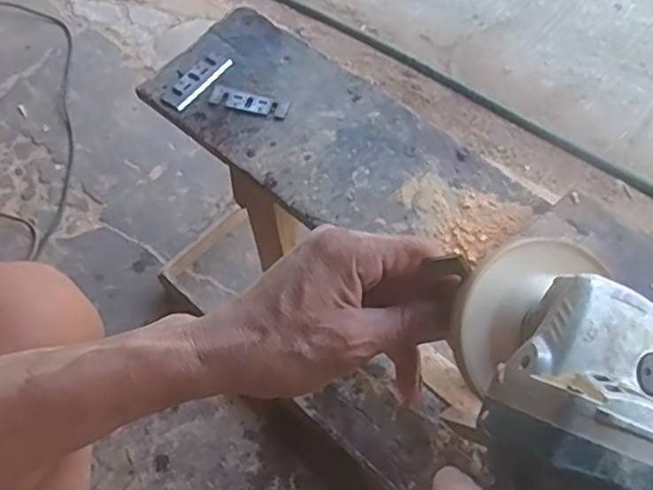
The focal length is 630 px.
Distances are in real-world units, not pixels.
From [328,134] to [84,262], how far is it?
570 millimetres

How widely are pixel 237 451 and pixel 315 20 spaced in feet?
3.482

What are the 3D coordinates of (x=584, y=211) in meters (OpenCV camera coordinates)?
(0.222, -0.029, 0.547)

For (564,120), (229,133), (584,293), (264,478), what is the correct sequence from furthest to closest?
(564,120), (264,478), (229,133), (584,293)

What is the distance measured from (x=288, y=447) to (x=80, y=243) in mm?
478

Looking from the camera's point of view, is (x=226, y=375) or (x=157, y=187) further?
(x=157, y=187)

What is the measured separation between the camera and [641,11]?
1.528m

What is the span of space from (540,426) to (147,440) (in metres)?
0.734

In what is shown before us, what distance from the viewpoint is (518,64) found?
145.5cm

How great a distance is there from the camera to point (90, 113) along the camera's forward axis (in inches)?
46.32

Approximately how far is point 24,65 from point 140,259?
0.523 meters

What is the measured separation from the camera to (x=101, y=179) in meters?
1.109

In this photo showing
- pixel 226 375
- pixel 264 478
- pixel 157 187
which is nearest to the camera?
pixel 226 375

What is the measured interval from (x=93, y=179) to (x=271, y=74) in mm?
569

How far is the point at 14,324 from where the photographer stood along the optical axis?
40.4 centimetres

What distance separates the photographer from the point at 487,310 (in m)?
0.328

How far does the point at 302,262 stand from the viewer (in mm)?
336

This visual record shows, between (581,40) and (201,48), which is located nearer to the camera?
(201,48)

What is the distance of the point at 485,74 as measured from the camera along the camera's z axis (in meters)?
1.451

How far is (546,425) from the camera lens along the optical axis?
0.824 feet

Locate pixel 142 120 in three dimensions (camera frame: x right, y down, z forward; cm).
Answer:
(-33.8, -22.9, 117.0)

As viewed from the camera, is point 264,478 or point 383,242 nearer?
point 383,242

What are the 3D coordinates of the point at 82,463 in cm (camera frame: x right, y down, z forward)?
(-19.4, 17.4, 50.4)
